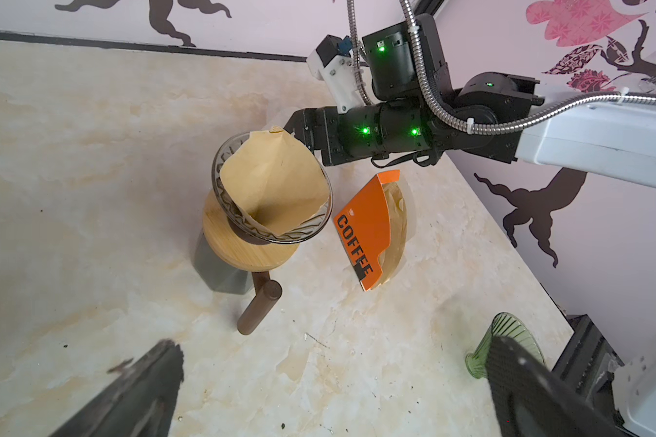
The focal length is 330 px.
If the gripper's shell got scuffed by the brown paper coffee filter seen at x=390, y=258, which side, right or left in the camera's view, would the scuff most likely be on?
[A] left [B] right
B
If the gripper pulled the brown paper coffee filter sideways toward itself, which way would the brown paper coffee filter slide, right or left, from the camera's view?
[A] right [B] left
B
